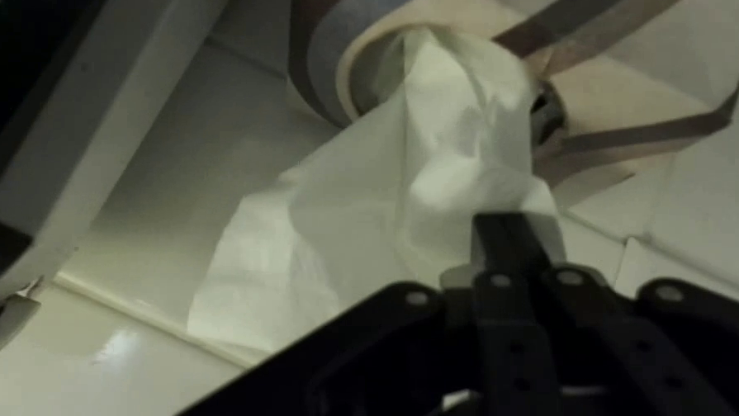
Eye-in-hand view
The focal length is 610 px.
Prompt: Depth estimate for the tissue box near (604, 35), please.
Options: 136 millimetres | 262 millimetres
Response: 136 millimetres

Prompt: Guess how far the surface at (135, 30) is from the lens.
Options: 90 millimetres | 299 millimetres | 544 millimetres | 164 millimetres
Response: 164 millimetres

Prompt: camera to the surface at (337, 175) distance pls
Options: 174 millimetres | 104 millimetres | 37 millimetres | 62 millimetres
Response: 174 millimetres

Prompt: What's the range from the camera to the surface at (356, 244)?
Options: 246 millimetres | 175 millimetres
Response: 175 millimetres

